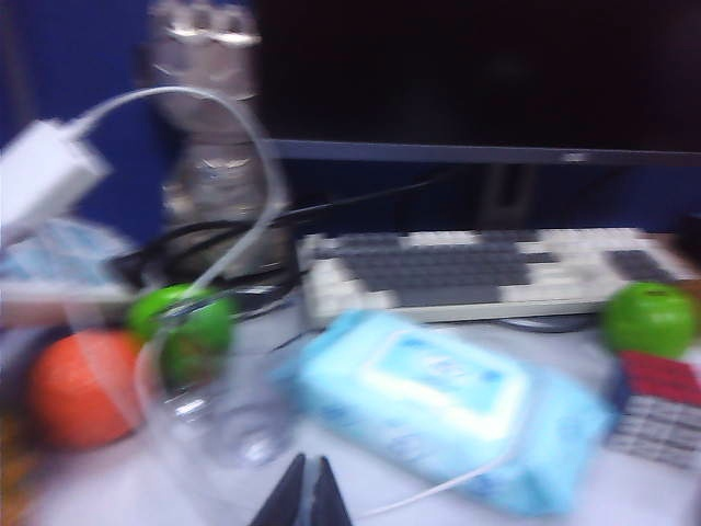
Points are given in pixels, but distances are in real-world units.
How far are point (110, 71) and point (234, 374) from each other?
336mm

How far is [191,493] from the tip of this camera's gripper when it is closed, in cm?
27.2

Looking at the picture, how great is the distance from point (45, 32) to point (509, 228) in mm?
548

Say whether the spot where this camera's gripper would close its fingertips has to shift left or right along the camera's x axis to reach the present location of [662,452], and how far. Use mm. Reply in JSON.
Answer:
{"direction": "right", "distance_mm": 234}

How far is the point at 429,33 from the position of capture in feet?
1.328

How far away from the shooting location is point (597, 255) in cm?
59.4

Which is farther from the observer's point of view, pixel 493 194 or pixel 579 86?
pixel 493 194

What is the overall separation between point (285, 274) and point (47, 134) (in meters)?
0.251

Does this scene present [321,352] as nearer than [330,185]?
Yes

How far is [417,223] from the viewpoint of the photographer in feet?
2.021

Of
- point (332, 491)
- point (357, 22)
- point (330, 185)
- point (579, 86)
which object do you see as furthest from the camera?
point (330, 185)

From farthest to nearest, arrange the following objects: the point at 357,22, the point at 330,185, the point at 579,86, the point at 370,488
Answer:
the point at 330,185
the point at 579,86
the point at 357,22
the point at 370,488

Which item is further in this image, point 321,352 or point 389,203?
point 389,203

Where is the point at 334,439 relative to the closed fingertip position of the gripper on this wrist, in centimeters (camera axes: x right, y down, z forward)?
(-0.9, 9.3, 27.5)

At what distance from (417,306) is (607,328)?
0.604 ft

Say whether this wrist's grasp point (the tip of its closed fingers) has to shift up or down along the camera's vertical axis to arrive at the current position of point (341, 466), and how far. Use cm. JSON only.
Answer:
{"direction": "down", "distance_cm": 10.4}

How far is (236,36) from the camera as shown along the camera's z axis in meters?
0.386

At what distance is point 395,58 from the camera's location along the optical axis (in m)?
0.409

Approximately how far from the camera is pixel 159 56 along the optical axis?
43.0 centimetres

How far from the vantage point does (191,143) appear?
464 mm

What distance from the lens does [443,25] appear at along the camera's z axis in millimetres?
404

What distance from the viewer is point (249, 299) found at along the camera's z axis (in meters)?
0.496

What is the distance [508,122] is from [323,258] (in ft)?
0.749

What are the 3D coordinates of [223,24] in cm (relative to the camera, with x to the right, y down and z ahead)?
(-10.6, -18.8, 39.2)

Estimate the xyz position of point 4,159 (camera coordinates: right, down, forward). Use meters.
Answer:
(-0.238, -0.070, 0.334)

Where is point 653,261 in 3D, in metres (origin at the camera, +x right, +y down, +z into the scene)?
(0.349, -0.004, 0.594)

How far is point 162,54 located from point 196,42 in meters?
0.044
